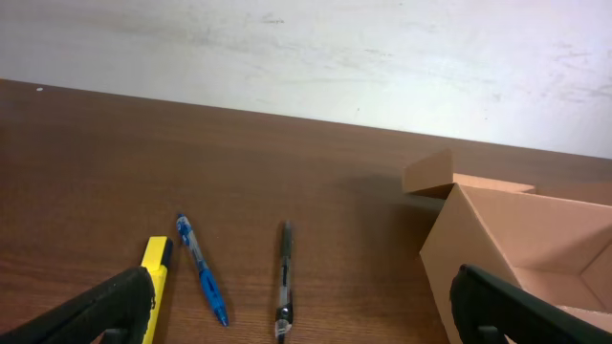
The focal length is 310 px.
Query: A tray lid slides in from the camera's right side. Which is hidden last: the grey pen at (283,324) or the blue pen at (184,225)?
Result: the blue pen
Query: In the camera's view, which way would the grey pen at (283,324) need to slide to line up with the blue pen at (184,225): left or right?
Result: left
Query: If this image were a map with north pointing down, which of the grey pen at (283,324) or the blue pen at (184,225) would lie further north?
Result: the grey pen
